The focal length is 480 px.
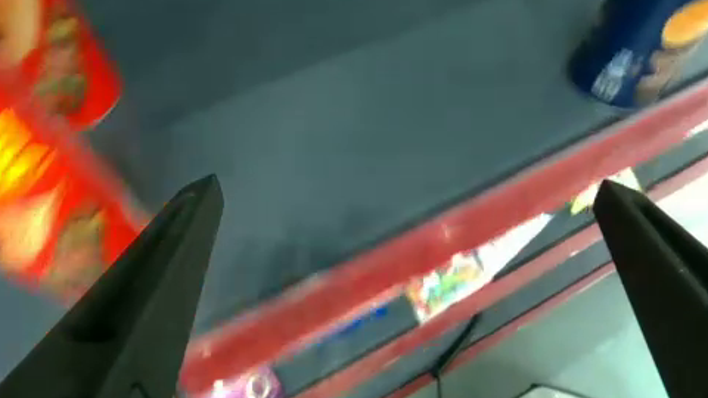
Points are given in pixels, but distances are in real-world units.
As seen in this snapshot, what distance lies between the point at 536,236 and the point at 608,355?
621 mm

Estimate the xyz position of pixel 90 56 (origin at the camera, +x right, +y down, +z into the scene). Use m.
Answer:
(-0.161, -0.087, 0.307)

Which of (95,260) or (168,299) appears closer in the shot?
(168,299)

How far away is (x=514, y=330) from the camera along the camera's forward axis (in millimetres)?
1111

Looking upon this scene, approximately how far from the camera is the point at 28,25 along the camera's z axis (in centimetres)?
26.3

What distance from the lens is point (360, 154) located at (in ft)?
1.050

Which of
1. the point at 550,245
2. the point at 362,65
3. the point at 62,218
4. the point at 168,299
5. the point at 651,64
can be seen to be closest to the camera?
the point at 168,299

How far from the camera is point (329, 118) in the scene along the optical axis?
334mm

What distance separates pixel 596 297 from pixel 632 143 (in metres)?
1.008

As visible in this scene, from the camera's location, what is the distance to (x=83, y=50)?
0.299m

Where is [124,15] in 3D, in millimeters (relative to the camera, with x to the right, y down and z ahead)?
(-175, -140, 383)

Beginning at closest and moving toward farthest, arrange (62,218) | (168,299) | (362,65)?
(168,299) → (62,218) → (362,65)

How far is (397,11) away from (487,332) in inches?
34.07

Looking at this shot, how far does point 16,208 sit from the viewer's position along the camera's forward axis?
197mm

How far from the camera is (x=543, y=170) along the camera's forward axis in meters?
0.313

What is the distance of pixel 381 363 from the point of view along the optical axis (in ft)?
2.226

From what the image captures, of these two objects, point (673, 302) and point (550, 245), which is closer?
point (673, 302)

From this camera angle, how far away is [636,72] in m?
0.309

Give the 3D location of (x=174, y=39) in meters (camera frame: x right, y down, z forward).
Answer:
(-0.133, -0.119, 0.371)

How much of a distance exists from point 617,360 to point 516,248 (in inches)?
25.80

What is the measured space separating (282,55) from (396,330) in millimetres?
438

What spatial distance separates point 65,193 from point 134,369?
6.25 inches

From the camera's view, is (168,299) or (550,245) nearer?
(168,299)
